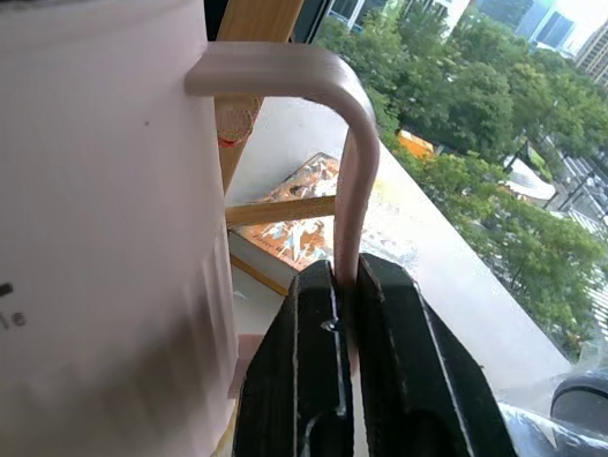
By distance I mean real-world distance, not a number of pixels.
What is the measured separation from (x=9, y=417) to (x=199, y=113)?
5.6 centimetres

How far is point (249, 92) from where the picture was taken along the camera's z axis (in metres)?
0.072

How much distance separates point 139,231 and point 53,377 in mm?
25

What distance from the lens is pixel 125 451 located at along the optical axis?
0.090 meters

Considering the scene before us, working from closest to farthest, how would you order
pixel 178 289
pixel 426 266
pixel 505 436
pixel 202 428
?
pixel 505 436 < pixel 178 289 < pixel 202 428 < pixel 426 266

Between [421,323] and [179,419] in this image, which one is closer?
[421,323]

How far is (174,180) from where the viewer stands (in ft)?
0.243

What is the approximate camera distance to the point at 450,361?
0.066 meters

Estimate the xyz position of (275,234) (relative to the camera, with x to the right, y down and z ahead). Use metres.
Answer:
(-0.019, 0.004, 0.307)

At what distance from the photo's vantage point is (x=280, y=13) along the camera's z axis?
5.60 inches

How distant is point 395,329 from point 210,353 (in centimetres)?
4.7

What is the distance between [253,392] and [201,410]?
45 mm

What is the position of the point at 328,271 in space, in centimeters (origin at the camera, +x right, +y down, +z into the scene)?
(0.5, 0.8, 8.6)

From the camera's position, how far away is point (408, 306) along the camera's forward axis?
7.3 cm

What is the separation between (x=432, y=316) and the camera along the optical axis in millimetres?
73

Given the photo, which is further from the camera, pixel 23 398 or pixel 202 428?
pixel 202 428

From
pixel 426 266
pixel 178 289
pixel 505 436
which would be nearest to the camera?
pixel 505 436

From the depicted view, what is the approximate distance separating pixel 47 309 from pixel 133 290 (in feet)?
0.042

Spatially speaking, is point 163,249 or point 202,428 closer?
point 163,249

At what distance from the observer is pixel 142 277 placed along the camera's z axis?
7.4cm

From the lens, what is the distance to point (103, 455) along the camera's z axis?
86mm

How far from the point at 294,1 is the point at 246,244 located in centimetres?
17.2

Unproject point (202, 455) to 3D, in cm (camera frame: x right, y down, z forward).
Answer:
(-2.5, 5.6, 11.3)
